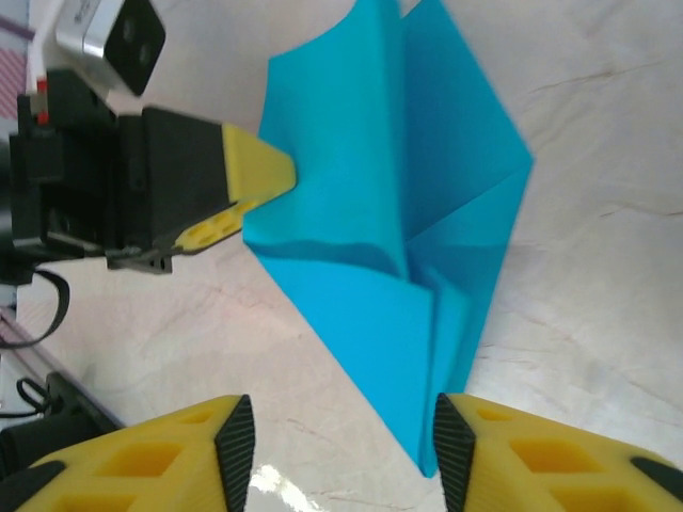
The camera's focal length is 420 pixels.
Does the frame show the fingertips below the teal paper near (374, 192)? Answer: Yes.
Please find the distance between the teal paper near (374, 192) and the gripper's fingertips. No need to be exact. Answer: 12 cm, roughly.
